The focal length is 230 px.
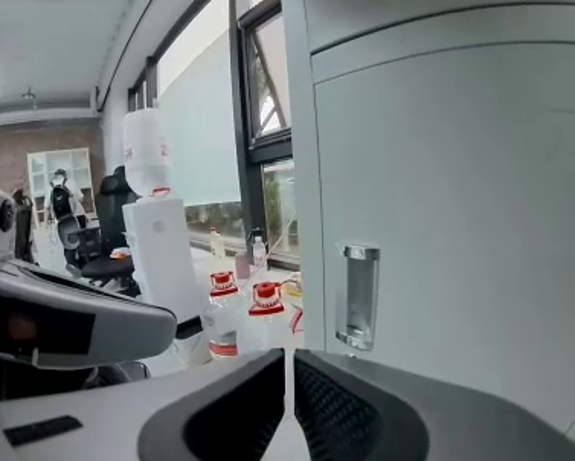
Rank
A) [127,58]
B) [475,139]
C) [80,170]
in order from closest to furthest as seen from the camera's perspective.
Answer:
[475,139] < [127,58] < [80,170]

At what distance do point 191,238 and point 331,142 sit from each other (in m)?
2.143

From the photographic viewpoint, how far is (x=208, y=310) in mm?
917

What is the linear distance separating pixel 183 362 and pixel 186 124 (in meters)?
1.891

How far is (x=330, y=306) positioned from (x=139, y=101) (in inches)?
152.99

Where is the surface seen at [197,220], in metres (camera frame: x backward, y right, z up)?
(-2.025, -0.823, 0.095)

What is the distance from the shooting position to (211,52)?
4.930 feet

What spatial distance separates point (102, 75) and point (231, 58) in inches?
126.06

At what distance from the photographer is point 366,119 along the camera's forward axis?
0.169 metres

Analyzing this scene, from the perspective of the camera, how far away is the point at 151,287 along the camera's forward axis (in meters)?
1.082

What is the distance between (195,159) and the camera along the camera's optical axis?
6.096 feet

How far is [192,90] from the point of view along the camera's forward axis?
174.0 cm

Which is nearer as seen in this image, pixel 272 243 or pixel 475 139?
pixel 475 139

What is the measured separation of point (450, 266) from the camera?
0.482ft

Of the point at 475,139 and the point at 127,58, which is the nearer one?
the point at 475,139

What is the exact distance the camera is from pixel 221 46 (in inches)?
55.44

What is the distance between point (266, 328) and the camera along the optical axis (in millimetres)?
677

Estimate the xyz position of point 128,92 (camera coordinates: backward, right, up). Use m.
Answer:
(-2.900, -2.471, 2.194)

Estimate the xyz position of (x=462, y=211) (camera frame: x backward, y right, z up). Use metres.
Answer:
(-0.136, 0.121, 0.014)

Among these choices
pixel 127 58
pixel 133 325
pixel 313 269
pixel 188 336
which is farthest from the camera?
pixel 127 58

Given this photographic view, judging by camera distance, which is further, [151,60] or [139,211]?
[151,60]

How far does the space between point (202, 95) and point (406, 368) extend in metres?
2.074

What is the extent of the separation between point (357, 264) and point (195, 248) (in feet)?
6.705
